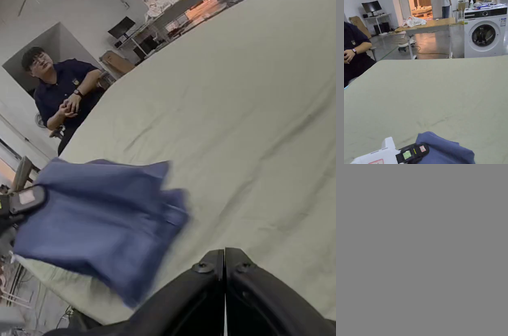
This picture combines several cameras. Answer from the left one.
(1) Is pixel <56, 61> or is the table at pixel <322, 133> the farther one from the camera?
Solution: Pixel <56, 61>.
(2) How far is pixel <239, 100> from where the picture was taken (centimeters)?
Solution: 31 centimeters.
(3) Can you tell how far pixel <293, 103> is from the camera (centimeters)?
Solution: 23 centimeters.
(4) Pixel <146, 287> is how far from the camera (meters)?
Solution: 0.23 meters.
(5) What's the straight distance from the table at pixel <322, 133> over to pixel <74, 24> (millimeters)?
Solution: 6495 millimeters.
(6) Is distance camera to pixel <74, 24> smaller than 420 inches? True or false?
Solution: True.
